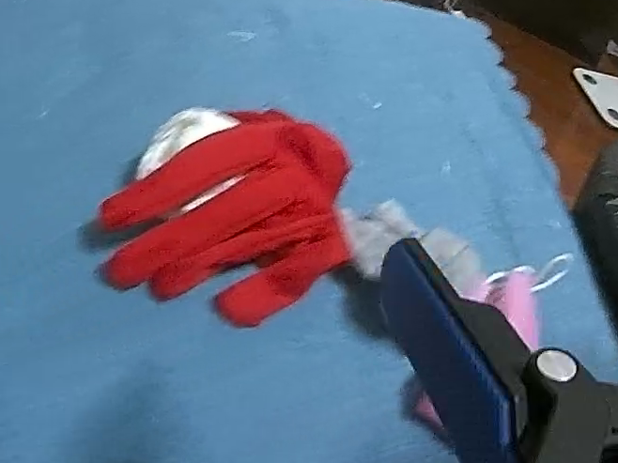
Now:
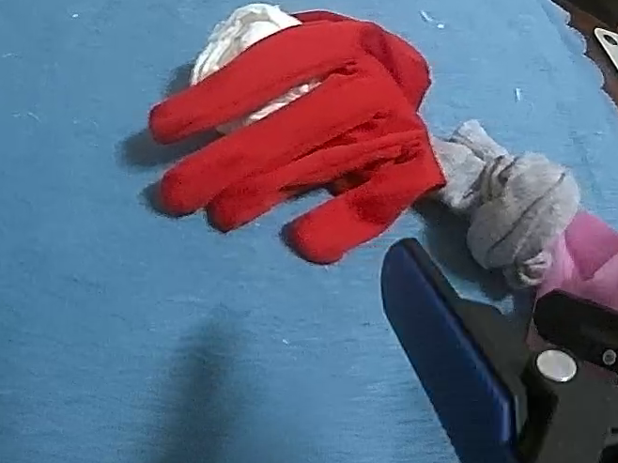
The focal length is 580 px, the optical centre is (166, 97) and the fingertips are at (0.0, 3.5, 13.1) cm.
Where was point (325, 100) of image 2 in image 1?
[247, 192]
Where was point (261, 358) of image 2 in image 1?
[187, 403]
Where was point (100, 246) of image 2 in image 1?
[56, 314]
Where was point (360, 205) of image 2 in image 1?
[277, 278]
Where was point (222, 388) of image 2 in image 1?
[153, 426]
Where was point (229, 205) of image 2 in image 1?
[166, 280]
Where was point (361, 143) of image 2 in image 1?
[278, 227]
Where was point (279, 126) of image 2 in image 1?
[207, 215]
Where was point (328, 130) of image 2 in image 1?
[249, 217]
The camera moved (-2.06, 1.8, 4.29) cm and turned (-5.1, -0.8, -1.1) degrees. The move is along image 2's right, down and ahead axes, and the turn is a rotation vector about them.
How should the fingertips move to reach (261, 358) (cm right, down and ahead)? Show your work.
Match in image 1: (187, 403)
Lens distortion: too large to triangulate
Estimated depth ≈ 15.8 cm
Right of the camera ≈ 2.8 cm
Down from the camera ≈ 7.8 cm
Offset = (right, down, depth) - fingertips = (2.8, 7.8, 15.8) - (0.0, 3.5, 13.1) = (2.8, 4.3, 2.7) cm
Between the fingers? no
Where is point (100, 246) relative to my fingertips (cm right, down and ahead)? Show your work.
Match in image 1: (56, 314)
Lens distortion: too large to triangulate
Estimated depth ≈ 18.2 cm
Right of the camera = (x - centre x) · depth / focal length = (100 - 166) · 18.2 / 580 = -2.1 cm
Down from the camera = (y - centre y) · depth / focal length = (246 - 97) · 18.2 / 580 = 4.7 cm
Offset = (right, down, depth) - fingertips = (-2.1, 4.7, 18.2) - (0.0, 3.5, 13.1) = (-2.1, 1.2, 5.1) cm
Between the fingers? no
